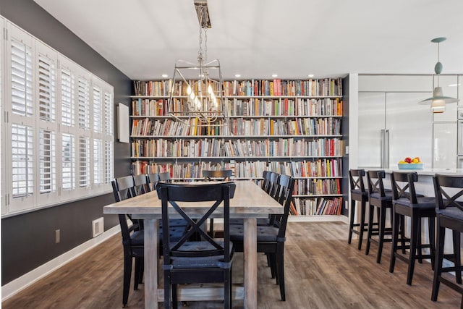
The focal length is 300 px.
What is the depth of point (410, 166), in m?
3.676
